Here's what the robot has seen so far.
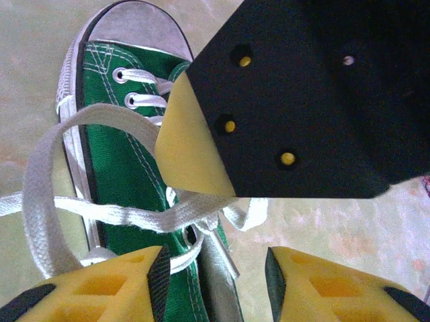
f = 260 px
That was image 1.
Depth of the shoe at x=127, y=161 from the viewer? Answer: The camera is 0.137 meters from the shoe at x=127, y=161.
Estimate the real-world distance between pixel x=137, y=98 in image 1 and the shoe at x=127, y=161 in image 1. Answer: Close to 0.037 meters.
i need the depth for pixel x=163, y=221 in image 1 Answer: Depth: 0.094 meters.
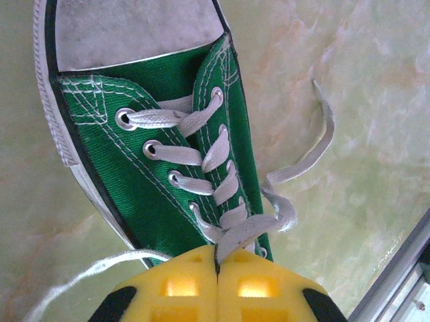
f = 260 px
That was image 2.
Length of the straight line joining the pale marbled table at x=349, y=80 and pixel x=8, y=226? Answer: It comes to 0.247 meters.
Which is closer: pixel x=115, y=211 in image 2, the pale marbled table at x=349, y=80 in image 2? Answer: Pixel x=115, y=211 in image 2, it seems.
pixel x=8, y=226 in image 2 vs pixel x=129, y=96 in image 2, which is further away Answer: Farther: pixel x=8, y=226 in image 2
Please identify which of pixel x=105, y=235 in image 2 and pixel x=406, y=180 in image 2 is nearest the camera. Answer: I'd say pixel x=105, y=235 in image 2.
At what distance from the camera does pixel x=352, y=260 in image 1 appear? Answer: It's 0.275 meters away.
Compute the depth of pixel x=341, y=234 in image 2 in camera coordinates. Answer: Pixel x=341, y=234 in image 2 sits about 0.245 meters away.
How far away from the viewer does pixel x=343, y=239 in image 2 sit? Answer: 0.248 meters from the camera.
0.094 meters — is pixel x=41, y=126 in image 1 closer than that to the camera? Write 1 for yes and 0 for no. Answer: 0
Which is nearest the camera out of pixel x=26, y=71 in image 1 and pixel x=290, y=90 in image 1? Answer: Pixel x=290, y=90 in image 1 is nearer.
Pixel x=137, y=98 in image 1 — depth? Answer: Around 0.149 meters.
